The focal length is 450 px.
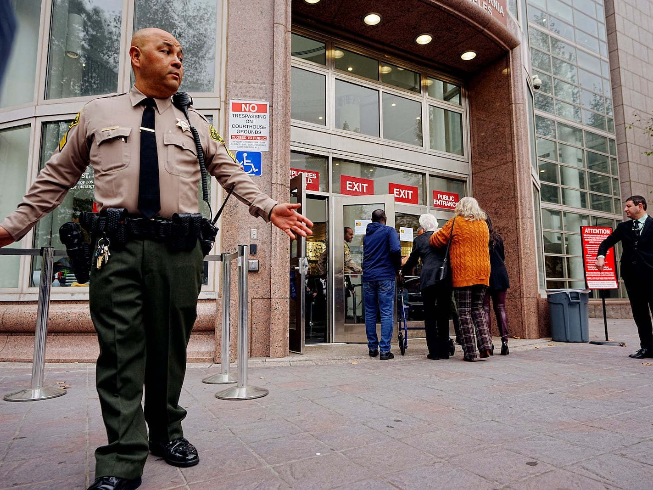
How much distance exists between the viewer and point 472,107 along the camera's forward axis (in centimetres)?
993

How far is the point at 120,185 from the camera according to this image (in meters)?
2.14

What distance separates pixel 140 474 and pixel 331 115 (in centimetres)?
739

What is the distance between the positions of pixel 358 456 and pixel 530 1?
47.6 feet

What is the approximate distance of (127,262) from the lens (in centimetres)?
206

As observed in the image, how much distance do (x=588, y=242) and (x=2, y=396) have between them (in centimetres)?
871

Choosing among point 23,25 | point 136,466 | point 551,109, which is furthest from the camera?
point 551,109

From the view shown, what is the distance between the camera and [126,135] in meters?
2.16

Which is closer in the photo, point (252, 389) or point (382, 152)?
point (252, 389)

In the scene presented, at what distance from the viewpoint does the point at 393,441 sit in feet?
8.25

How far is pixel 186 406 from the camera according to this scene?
11.4ft

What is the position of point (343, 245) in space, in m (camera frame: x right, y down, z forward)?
(0.31, 0.00, 8.02)

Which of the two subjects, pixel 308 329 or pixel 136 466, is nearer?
pixel 136 466

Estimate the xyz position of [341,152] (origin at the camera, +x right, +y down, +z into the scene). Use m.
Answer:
(0.29, -1.74, 8.41)

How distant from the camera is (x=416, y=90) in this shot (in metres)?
9.59

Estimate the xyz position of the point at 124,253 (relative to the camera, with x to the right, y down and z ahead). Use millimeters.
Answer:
(-924, 38, 2069)

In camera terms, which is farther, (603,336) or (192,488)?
(603,336)

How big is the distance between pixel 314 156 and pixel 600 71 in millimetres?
12924

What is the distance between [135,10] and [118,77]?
1153mm

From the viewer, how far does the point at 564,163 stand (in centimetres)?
1314

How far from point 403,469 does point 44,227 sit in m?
6.57

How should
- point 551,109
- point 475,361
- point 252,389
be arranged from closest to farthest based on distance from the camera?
point 252,389, point 475,361, point 551,109

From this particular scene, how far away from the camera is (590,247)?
8040 millimetres
